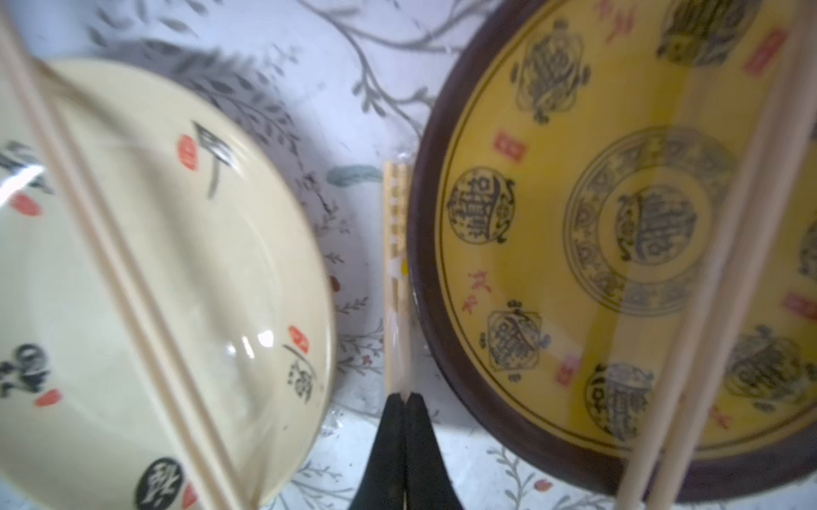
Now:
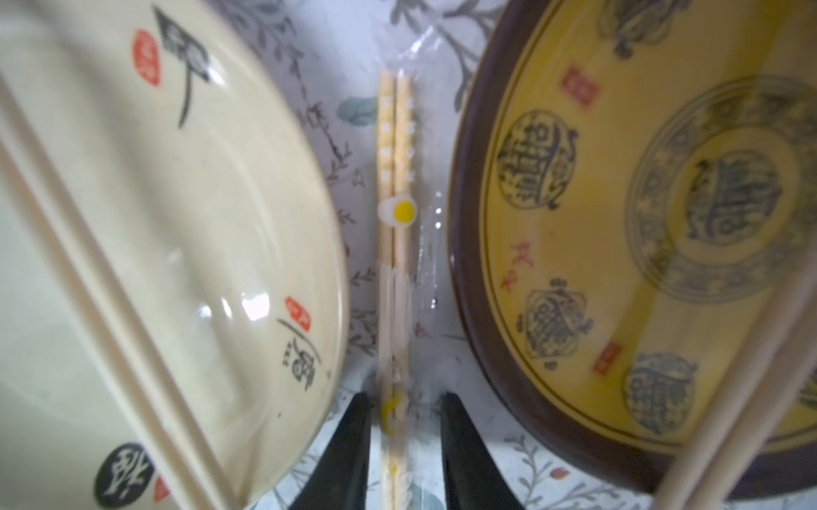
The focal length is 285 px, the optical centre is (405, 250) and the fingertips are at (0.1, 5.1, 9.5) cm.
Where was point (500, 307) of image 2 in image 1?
[462, 327]
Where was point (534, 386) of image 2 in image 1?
[500, 398]
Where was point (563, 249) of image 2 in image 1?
[515, 275]
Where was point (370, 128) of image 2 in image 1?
[353, 189]
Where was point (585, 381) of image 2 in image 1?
[549, 392]
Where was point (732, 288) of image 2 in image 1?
[671, 301]
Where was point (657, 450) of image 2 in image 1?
[622, 455]
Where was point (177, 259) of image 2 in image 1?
[206, 299]
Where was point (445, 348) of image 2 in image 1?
[425, 366]
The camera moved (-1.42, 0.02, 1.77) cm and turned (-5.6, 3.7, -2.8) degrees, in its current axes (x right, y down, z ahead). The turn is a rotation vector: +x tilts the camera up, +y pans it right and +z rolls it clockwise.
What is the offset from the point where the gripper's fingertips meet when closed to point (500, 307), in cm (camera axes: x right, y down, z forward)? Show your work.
In image 1: (462, 327)
Lens distortion: small
With the camera's turn undone = (462, 327) rotated by (5.6, -3.7, 2.8) degrees = (439, 299)
Parallax in x = 439 - 500 = -61 px
Pixels from centre = 439 - 405 = 34 px
Depth = (focal length * move right - pixels from centre * move ahead) / parallax = (285 * (-1.42) - 34 * 1.77) / (-61) = (-404.7 - 60.18) / (-61) = -464.88 / (-61) = 7.6 cm
Right of the camera = (x - centre x) * depth / focal length = (500 - 405) * 7.6 / 285 = 2.5 cm
Down from the camera = (y - centre y) * depth / focal length = (307 - 250) * 7.6 / 285 = 1.5 cm
Offset = (right, down, depth) - fingertips = (2.5, 1.5, 7.6) - (0.1, 5.1, 9.5) = (2.4, -3.6, -1.9) cm
Between the fingers? no
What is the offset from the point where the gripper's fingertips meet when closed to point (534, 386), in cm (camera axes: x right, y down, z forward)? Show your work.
In image 1: (500, 398)
Lens distortion: small
With the camera's turn undone = (500, 398) rotated by (5.6, -3.7, 2.8) degrees = (470, 366)
Parallax in x = 470 - 534 = -64 px
Pixels from centre = 470 - 405 = 65 px
Depth = (focal length * move right - pixels from centre * move ahead) / parallax = (285 * (-1.42) - 65 * 1.77) / (-64) = (-404.7 - 115.05) / (-64) = -519.75 / (-64) = 8.1 cm
Right of the camera ~ 3.7 cm
Down from the camera ~ 3.6 cm
Offset = (right, down, depth) - fingertips = (3.7, 3.6, 8.1) - (0.1, 5.1, 9.5) = (3.6, -1.5, -1.4) cm
Between the fingers? no
